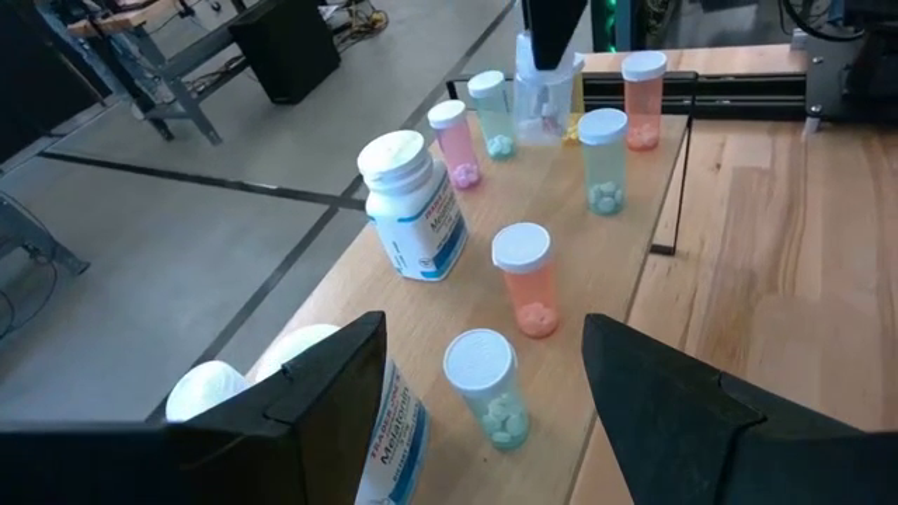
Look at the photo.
Could a parallel gripper set to 33 millimeters close around the white bottle @ (413, 209)? no
Tell me how wide the pink bottle @ (643, 68) is. Measure in mm. Digits only. 23
Report the depth value at the white bottle @ (413, 209). Measure in mm. Digits only. 246
The pink bottle @ (643, 68) — how long is it in mm? Digits only. 64
How long is the white bottle @ (413, 209) from one end to the other in mm? Digits only. 91
